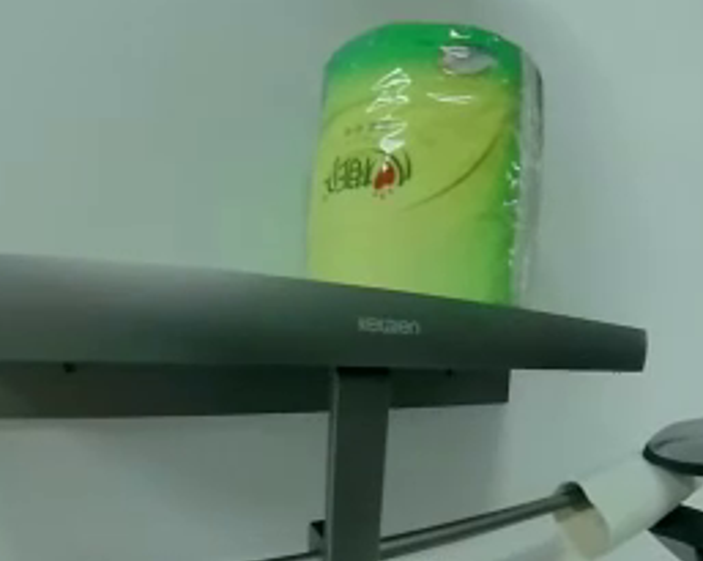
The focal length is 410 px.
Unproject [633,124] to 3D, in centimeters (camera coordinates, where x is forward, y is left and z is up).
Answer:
(33.2, -25.2, 15.9)

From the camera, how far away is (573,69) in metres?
0.302

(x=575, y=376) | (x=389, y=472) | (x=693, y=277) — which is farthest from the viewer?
(x=693, y=277)

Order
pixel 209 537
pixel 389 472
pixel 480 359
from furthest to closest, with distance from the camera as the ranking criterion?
pixel 389 472, pixel 209 537, pixel 480 359

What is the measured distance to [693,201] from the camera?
14.68 inches

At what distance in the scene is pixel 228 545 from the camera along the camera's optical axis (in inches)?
6.44

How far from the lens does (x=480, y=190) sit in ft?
0.422

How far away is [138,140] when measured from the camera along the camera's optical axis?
0.177m

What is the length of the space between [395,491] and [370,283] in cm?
13.2

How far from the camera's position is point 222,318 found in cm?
8.8

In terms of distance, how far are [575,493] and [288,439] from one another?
0.142m

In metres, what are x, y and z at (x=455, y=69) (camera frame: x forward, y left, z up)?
(0.135, -0.032, 0.072)

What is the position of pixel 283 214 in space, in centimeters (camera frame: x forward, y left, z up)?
(19.8, 3.2, 3.0)

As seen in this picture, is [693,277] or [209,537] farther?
[693,277]

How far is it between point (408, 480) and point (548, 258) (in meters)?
0.175

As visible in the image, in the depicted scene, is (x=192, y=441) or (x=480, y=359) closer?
(x=480, y=359)

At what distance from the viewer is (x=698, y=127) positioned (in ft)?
1.331

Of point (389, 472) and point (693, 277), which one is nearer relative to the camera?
point (389, 472)

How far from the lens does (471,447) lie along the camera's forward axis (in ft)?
0.733

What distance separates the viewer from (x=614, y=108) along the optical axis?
1.054 ft

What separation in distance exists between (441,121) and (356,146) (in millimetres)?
29

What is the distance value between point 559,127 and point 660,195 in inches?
6.20

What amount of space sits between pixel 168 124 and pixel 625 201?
1.104 ft
